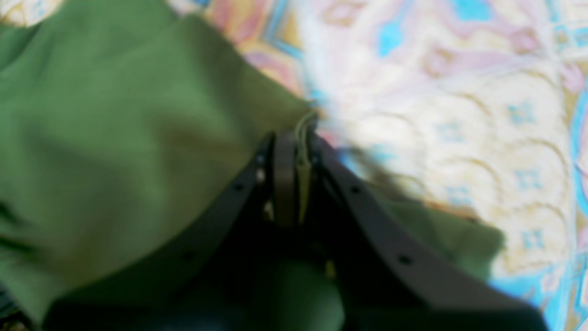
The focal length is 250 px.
spatial distance the surface at (234,31) to the surface at (294,29): 3 centimeters
lens-to-surface at (510,54) distance: 10 centimeters
distance from camera to the surface at (263,40): 11 centimeters
depth at the surface at (410,135): 11 centimeters
estimated depth of the surface at (503,171): 11 centimeters
depth of the surface at (294,29): 11 centimeters
camera depth of the surface at (560,257): 12 centimeters
